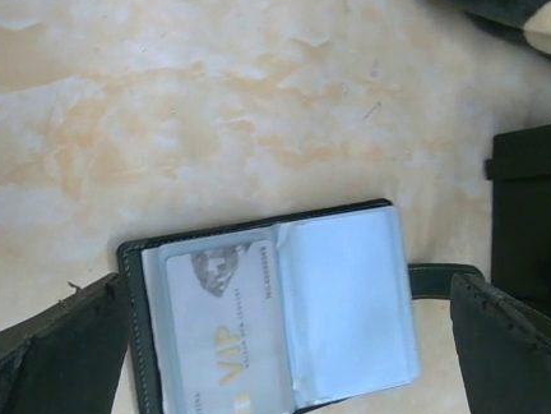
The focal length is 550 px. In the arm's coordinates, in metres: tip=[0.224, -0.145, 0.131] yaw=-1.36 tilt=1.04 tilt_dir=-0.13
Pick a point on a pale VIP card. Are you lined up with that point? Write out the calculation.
Pale VIP card: pixel (222, 279)
Spot straight below the gripper: (167, 276)
Error right in the picture ≈ 0.026 m
Error up in the picture ≈ -0.002 m
Picture right, in the arm's axes = (cos(yaw), sin(yaw)) = (cos(-1.36), sin(-1.36)) = (0.209, -0.978)
Picture up, in the arm's axes = (-sin(yaw), cos(yaw)) = (0.978, 0.209)
Move = error right × picture right + error up × picture up = 0.026 × (0.209, -0.978) + (-0.002) × (0.978, 0.209) = (0.003, -0.026) m
Target = tip + move = (0.224, -0.145) + (0.003, -0.026) = (0.227, -0.171) m
Distance to move = √(0.003² + (-0.026)²) = 0.026 m
Lined up (within 0.02 m)? 0.026 ≥ 0.02, so no
